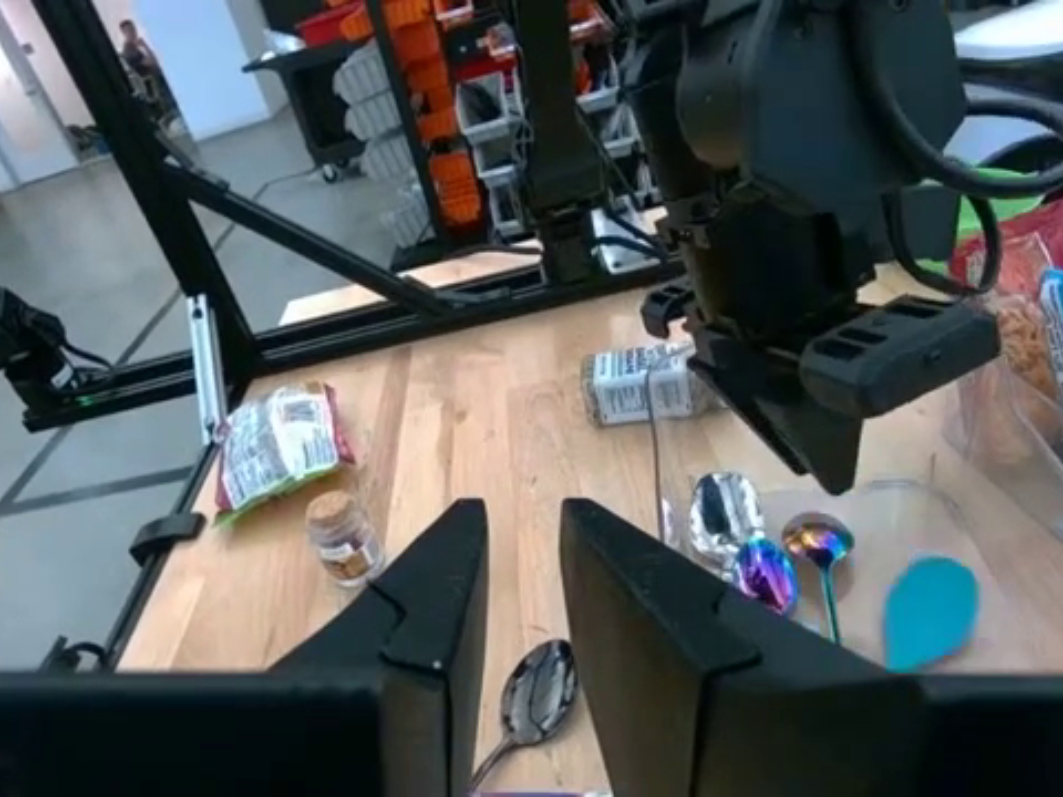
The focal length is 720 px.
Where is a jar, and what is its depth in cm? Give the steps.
Location: (337, 521)
Opposite edges: (316, 552), (368, 526)
Apparent size = √((368 - 316)² + (552 - 526)²) = 58 px
Physical size ≈ 3.7 cm
Distance from the camera = focal length × physical size / apparent size = 720 × 3.7 / 58 = 45.9 cm
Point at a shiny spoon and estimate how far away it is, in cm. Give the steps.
Location: (539, 696)
Opposite edges: (500, 711), (556, 731)
Apparent size = √((556 - 500)² + (731 - 711)²) = 59 px
Physical size ≈ 3.0 cm
Distance from the camera = focal length × physical size / apparent size = 720 × 3.0 / 59 = 36.6 cm
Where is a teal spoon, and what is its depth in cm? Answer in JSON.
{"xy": [931, 601], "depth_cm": 35.3}
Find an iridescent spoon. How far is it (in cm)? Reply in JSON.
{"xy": [765, 574], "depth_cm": 37.1}
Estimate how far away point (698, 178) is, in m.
0.283
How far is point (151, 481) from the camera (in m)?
2.310
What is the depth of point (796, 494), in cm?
43.6
